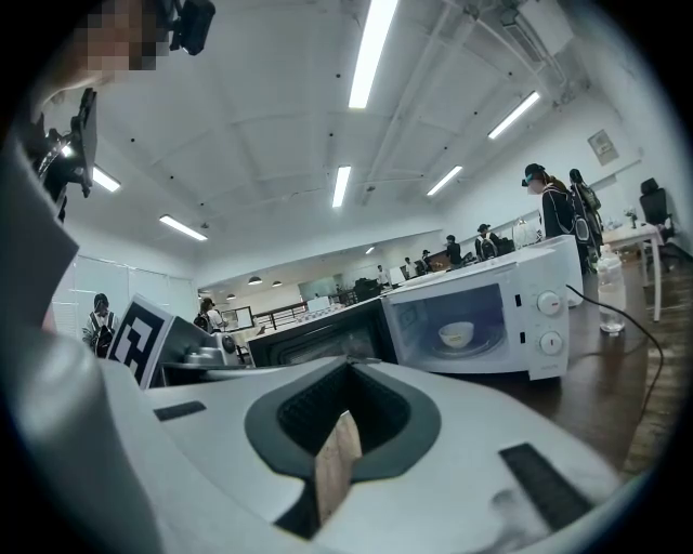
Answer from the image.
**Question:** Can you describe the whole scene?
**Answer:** A white microwave stands with its door open and a light-coloured bowl inside, seen past the pale body of a gripper. Behind it is a large, bright room with long ceiling lights, where several people stand, some wearing caps and backpacks. A clear plastic bottle is to the right of the microwave, and a black-and-white square marker is on the left.

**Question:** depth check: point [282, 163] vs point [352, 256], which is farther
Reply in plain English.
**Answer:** The farther one is point [352, 256].

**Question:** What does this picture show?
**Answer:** A fisheye view from a gripper shows an open white microwave with a bowl inside, in a bright room with several people in the background.

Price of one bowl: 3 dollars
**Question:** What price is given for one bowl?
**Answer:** 3 dollars

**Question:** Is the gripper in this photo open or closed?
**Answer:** It looks open

